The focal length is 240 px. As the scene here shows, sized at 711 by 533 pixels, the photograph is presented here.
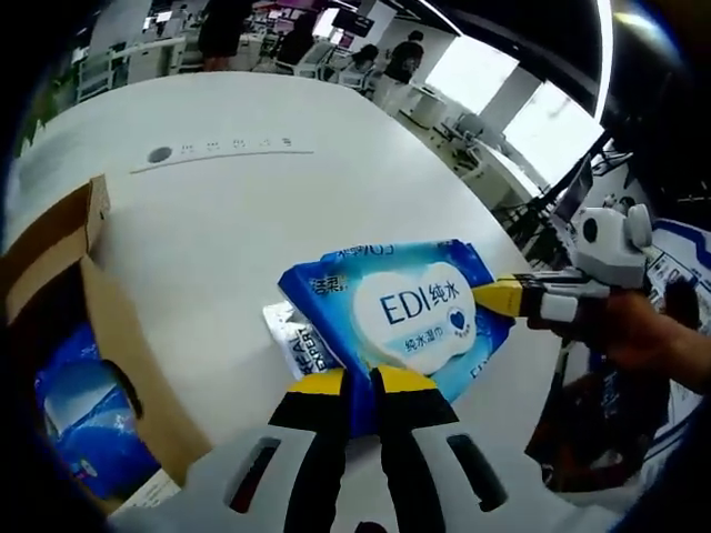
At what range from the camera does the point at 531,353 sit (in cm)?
30.9

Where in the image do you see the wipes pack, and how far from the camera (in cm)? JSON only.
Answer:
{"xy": [406, 314], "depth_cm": 13.0}

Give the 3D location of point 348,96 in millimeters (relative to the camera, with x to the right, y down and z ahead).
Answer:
(-58, -615, 694)

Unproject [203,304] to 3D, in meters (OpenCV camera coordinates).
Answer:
(-0.132, 0.033, 0.159)

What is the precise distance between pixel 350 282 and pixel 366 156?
36.9 centimetres

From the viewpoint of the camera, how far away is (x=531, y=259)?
5.080 feet

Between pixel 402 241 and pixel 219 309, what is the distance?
0.776 ft

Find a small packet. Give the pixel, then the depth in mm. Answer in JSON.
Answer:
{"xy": [292, 333], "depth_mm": 181}

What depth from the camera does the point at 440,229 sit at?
0.379 meters

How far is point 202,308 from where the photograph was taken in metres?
0.157

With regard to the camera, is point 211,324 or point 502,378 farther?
point 502,378

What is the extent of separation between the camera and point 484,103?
3445mm

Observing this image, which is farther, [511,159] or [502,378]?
[511,159]

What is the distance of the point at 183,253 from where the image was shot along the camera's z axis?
6.73 inches

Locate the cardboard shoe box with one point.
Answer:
(96, 333)

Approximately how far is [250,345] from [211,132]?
13.59 inches

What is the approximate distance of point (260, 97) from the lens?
425 millimetres

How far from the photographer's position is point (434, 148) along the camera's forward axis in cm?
325.9

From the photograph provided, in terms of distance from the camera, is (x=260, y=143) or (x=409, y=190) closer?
(x=260, y=143)

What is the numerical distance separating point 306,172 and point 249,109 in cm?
25.3
